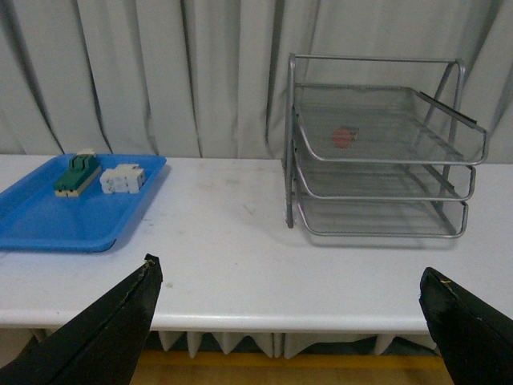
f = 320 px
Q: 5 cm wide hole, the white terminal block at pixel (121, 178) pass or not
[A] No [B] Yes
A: [A] No
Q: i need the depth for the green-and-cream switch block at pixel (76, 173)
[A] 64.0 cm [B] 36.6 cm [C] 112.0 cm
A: [A] 64.0 cm
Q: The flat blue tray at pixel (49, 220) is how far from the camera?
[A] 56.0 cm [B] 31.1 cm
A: [A] 56.0 cm
